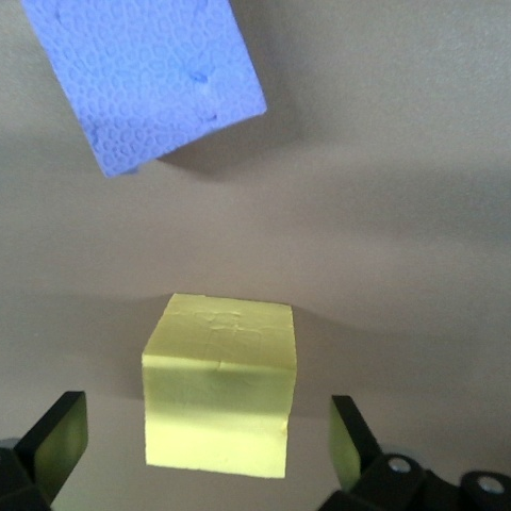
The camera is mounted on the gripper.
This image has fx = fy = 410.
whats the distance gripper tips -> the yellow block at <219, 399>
About 0.8 cm.

